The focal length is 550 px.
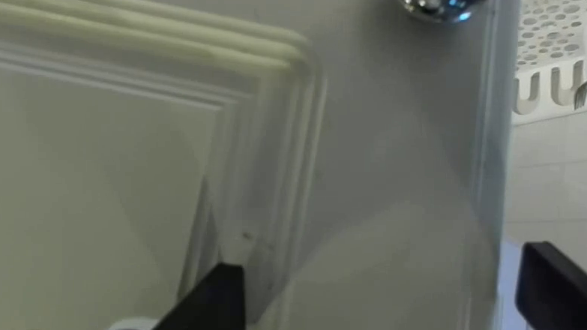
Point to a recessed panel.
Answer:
(11, 220)

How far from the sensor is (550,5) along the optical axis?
851mm

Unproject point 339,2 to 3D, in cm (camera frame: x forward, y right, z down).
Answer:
(18.0, 1.5, -5.2)

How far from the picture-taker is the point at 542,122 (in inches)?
39.02

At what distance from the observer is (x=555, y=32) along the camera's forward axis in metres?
0.91

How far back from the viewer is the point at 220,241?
0.16m

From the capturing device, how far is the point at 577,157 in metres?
0.93

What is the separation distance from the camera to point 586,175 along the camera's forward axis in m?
0.91

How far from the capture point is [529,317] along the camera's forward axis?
6.11 inches

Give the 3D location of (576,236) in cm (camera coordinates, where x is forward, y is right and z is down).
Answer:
(89.4, 45.2, 11.5)

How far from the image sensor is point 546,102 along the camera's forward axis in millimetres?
977
